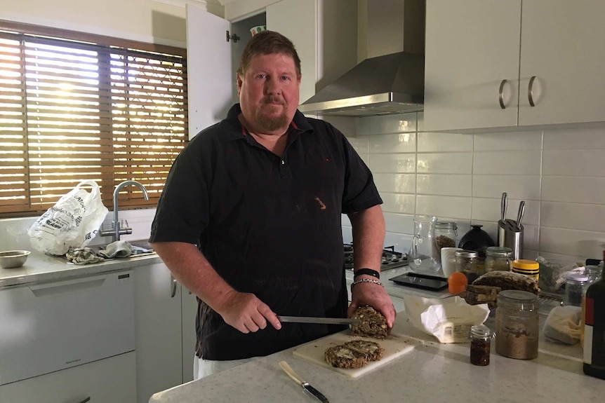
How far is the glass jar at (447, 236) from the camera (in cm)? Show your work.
Edges: (440, 220), (440, 249)
Physical size ~ 13.2 cm
Size in pixels = 249 - 220 = 29 px
Focal length ~ 490 px
Distance from the camera = focal length * physical size / size in pixels = 490 * 13.2 / 29 = 223.0 cm
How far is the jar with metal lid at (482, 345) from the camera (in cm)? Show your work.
Edges: (481, 324), (480, 366)
Physical size ~ 8.9 cm
Size in pixels = sqrt((481 - 480)**2 + (366 - 324)**2) = 42 px
Distance from the camera = focal length * physical size / size in pixels = 490 * 8.9 / 42 = 103.8 cm
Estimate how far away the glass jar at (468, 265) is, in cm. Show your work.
Edges: (467, 250), (467, 277)
Physical size ~ 10.6 cm
Size in pixels = 277 - 250 = 27 px
Distance from the camera = focal length * physical size / size in pixels = 490 * 10.6 / 27 = 192.4 cm
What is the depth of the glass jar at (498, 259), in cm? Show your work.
Edges: (485, 259), (511, 259)
Physical size ~ 9.9 cm
Size in pixels = 511 - 485 = 26 px
Distance from the camera = focal length * physical size / size in pixels = 490 * 9.9 / 26 = 186.6 cm
